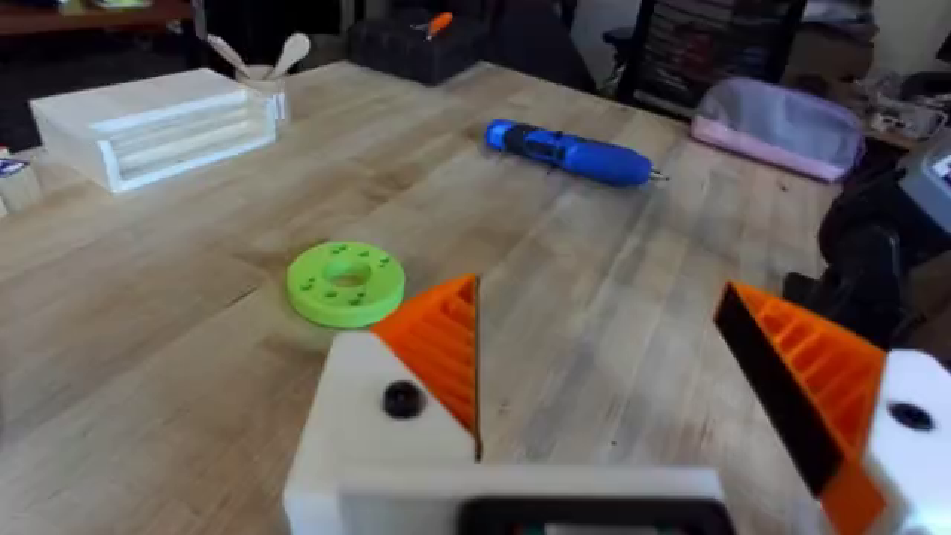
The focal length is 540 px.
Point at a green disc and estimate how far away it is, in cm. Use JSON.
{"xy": [345, 283], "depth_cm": 43.8}
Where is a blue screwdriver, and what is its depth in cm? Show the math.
Position in the image: (572, 152)
Edges: (485, 133), (665, 178)
Apparent size = sqrt((665 - 485)**2 + (178 - 133)**2) = 186 px
Physical size ~ 25.0 cm
Distance from the camera = focal length * physical size / apparent size = 540 * 25.0 / 186 = 72.6 cm
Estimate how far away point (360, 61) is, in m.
0.896
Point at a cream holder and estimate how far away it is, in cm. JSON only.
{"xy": [167, 125], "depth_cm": 54.7}
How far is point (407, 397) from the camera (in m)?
0.109
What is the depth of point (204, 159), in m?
0.570
